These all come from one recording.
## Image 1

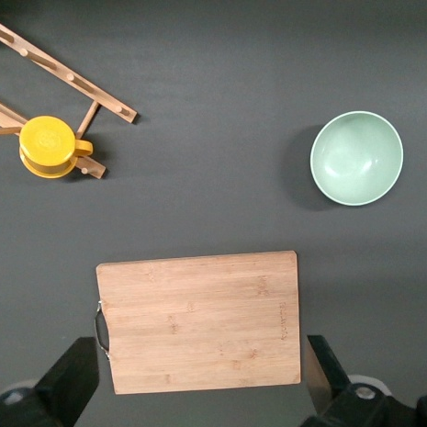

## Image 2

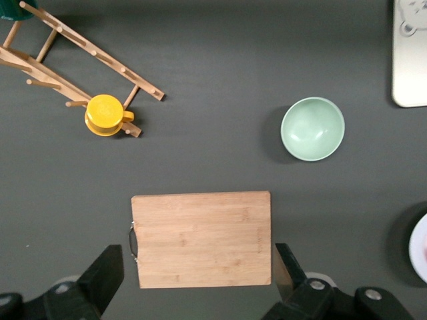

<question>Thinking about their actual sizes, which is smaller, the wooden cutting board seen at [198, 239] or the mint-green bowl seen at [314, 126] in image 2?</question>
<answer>the mint-green bowl</answer>
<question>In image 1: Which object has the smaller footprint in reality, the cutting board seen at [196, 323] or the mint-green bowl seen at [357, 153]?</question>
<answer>the mint-green bowl</answer>
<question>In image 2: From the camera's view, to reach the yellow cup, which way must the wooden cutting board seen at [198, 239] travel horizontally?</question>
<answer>left</answer>
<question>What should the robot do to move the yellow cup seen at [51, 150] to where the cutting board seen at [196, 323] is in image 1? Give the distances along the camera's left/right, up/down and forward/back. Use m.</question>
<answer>0.178 metres to the right, 0.264 metres down, 0.143 metres forward</answer>
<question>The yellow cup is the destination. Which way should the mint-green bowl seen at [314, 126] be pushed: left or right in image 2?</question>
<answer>left</answer>
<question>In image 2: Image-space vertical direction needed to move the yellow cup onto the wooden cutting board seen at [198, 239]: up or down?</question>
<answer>down</answer>
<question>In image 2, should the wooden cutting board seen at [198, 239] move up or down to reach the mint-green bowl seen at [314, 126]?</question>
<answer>up</answer>
